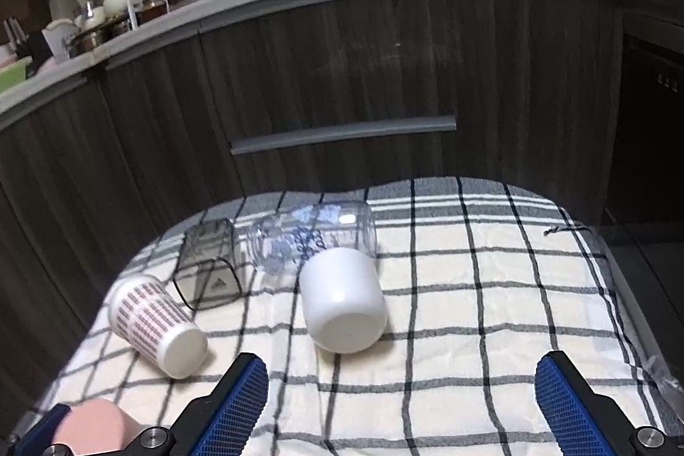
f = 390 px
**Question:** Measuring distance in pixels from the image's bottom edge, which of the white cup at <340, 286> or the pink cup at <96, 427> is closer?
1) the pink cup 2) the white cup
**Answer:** 1)

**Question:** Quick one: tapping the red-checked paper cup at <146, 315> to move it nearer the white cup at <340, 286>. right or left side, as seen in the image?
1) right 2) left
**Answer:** 2)

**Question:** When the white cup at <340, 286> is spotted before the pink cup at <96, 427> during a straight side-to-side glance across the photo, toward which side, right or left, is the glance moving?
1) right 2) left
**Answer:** 2)

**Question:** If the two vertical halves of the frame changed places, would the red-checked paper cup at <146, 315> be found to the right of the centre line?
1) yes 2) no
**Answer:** 1)

